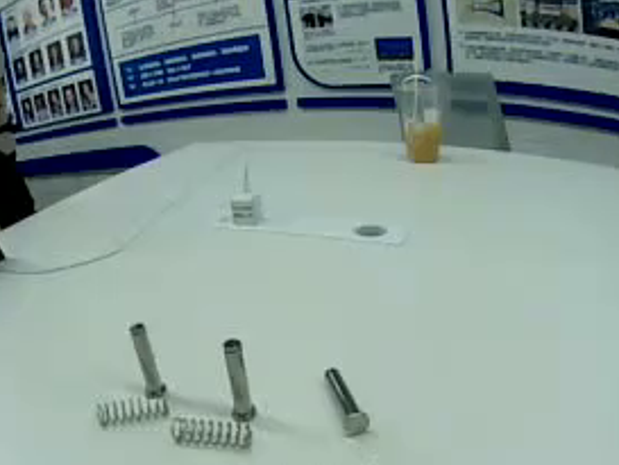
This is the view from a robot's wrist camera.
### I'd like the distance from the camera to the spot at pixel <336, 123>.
Approximately 2.402 metres.

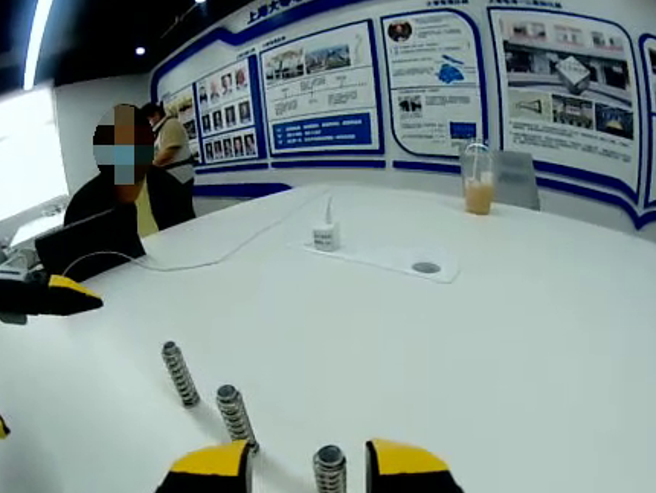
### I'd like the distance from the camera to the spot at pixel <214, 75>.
Approximately 3.034 metres.

